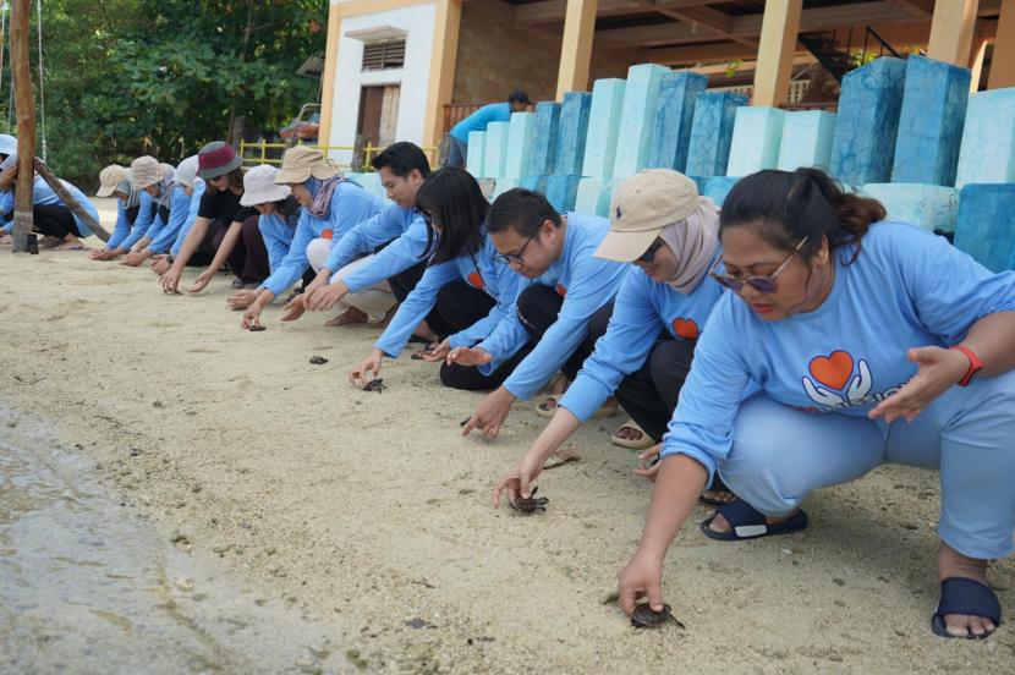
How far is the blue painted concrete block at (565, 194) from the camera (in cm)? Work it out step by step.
Opposite edges: (563, 175), (563, 213)
True size: about 21.3 cm
Apparent size = 213 - 175 = 38 px
Focal length: about 890 px
Depth = focal length * true size / apparent size = 890 * 21.3 / 38 = 498.9 cm
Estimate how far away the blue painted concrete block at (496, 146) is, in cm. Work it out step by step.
Opposite edges: (500, 122), (493, 178)
True size: about 37.2 cm
Apparent size = sqrt((500 - 493)^2 + (178 - 122)^2) = 56 px
Depth = focal length * true size / apparent size = 890 * 37.2 / 56 = 591.2 cm
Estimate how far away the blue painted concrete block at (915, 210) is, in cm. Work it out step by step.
Opposite edges: (861, 192), (958, 203)
True size: about 35.2 cm
Apparent size = sqrt((958 - 861)^2 + (203 - 192)^2) = 98 px
Depth = focal length * true size / apparent size = 890 * 35.2 / 98 = 319.7 cm
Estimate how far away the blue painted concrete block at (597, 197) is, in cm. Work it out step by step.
Opposite edges: (597, 177), (591, 215)
True size: about 20.1 cm
Apparent size = sqrt((597 - 591)^2 + (215 - 177)^2) = 38 px
Depth = focal length * true size / apparent size = 890 * 20.1 / 38 = 470.8 cm
